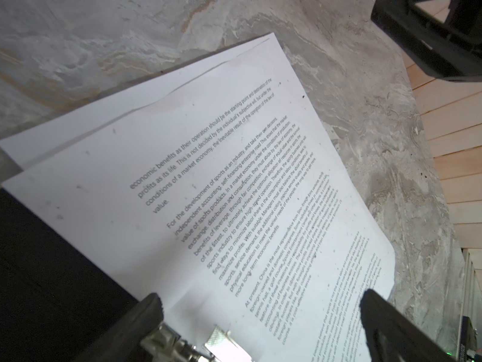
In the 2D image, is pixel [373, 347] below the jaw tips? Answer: yes
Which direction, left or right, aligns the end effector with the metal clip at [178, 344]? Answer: left
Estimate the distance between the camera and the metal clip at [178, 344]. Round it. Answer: 4 in
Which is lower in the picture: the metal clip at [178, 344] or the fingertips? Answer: the metal clip at [178, 344]
